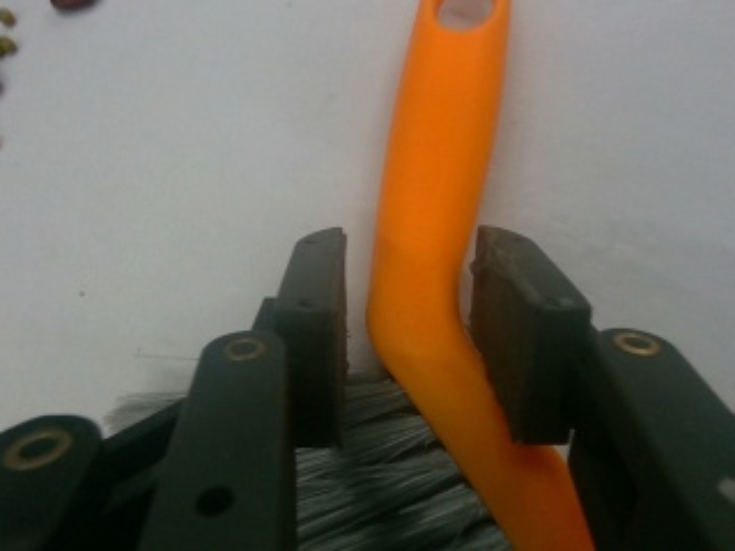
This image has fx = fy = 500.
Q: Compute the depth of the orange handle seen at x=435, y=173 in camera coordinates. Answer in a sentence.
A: That's 99 mm.
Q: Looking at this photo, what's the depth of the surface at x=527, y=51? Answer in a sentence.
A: The depth is 135 mm.
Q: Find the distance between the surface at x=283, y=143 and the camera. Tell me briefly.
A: Around 135 mm.
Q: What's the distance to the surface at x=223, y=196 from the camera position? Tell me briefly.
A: Depth: 133 mm.
